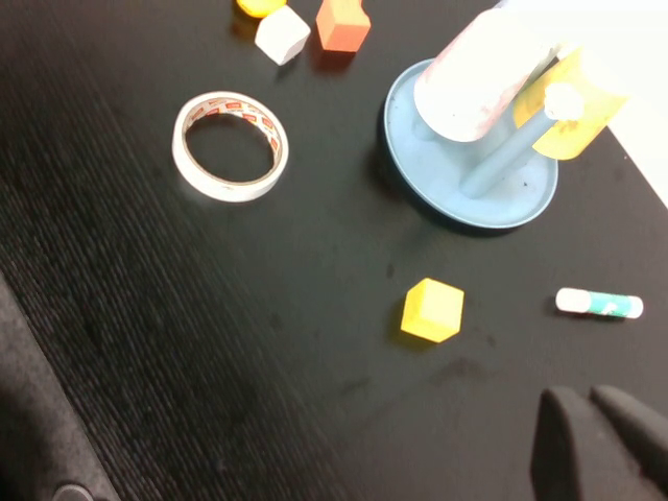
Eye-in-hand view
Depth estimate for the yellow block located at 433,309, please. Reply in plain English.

The yellow block located at 433,309 is at a depth of 18.7in.

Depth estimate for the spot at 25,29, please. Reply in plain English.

The spot at 25,29 is at a depth of 19.2in.

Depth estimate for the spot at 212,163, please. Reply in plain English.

The spot at 212,163 is at a depth of 19.6in.

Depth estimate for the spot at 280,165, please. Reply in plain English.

The spot at 280,165 is at a depth of 19.6in.

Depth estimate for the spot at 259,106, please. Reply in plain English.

The spot at 259,106 is at a depth of 20.6in.

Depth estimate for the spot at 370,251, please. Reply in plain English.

The spot at 370,251 is at a depth of 20.2in.

